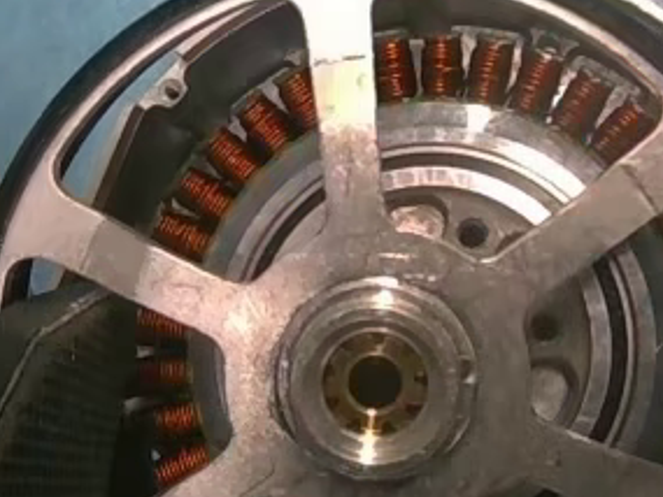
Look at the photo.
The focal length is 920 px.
1. Estimate the distance from the camera to the spoked rotor near (387,370). Measure in millimetres. Answer in JSON.
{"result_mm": 87}
2. Estimate depth: the spot at pixel (50,284). Measure in millimetres. Answer in JSON.
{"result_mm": 99}
3. How far is the spot at pixel (368,210) from where the picture was taken (millimetres)? Answer in JSON.
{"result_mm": 89}
4. How far away does the spot at pixel (333,56) sit from the point where this was shot (millimetres)? Answer in JSON.
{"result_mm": 91}
